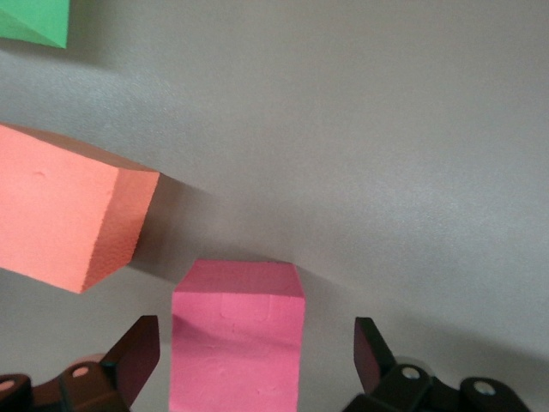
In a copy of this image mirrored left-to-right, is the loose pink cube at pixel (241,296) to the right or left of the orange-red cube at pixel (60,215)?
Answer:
left
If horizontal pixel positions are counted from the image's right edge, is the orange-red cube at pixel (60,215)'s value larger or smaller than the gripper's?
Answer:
larger
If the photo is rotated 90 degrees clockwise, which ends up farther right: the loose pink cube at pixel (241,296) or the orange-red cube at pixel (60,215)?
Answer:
the orange-red cube
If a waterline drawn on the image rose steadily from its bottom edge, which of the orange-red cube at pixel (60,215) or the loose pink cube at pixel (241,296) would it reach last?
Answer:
the orange-red cube
